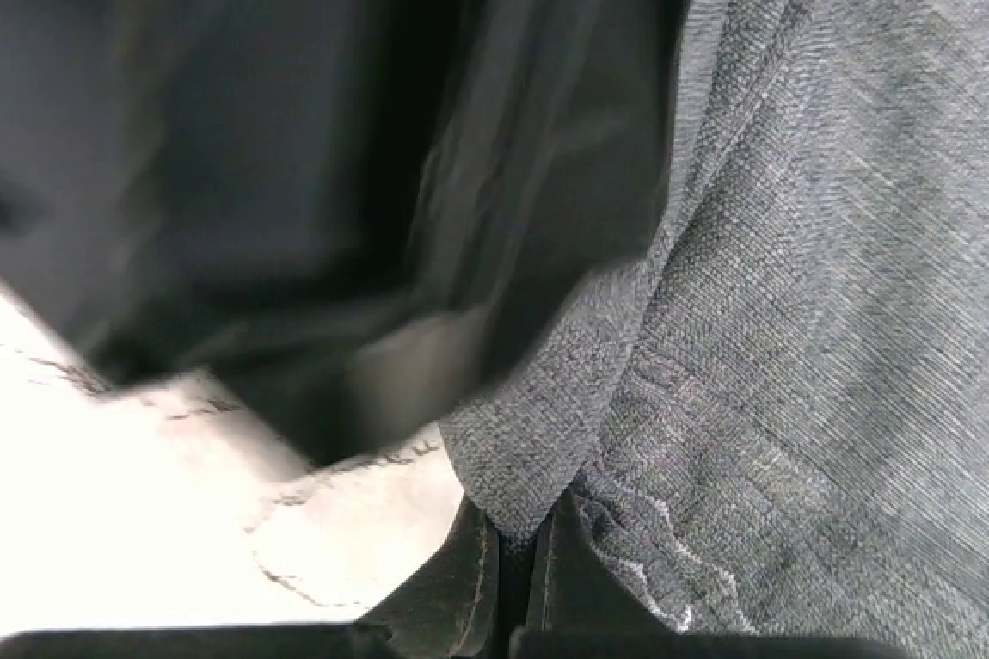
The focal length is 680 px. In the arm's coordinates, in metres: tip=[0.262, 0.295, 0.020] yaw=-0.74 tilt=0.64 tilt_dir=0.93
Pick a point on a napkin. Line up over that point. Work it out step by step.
Napkin: at (862, 343)
Where the gripper would land: (529, 498)
Error right in the picture ≈ 0.070 m
Error up in the picture ≈ 0.035 m
Picture right, in the arm's axes = (cos(yaw), sin(yaw)) = (cos(-0.74), sin(-0.74)) = (0.738, -0.674)
Picture up, in the arm's axes = (-sin(yaw), cos(yaw)) = (0.674, 0.738)
Move = error right * picture right + error up * picture up = 0.070 * (0.738, -0.674) + 0.035 * (0.674, 0.738) = (0.075, -0.021) m
Target = tip + move = (0.262, 0.295) + (0.075, -0.021) = (0.337, 0.274) m
Distance to move = sqrt(0.075^2 + (-0.021)^2) = 0.078 m
Lined up before the move (within 0.02 m)? 0.078 >= 0.02, so no
